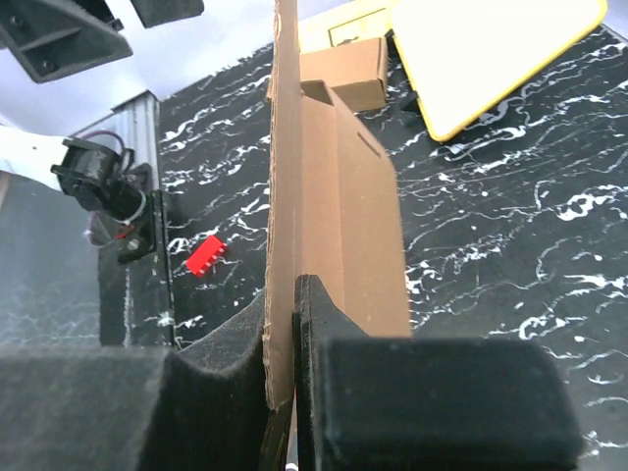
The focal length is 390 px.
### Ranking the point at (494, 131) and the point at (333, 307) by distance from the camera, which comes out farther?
The point at (494, 131) is deeper.

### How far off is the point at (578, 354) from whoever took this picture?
Somewhere near 36.6 cm.

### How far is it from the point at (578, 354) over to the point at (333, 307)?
Close to 37.3 cm.

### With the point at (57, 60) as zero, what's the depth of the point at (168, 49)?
It's 48.2 cm farther away.

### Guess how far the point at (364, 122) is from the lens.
58.7 cm from the camera.

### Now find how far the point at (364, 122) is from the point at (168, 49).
About 44.8 cm.

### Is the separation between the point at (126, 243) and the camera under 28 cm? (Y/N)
N

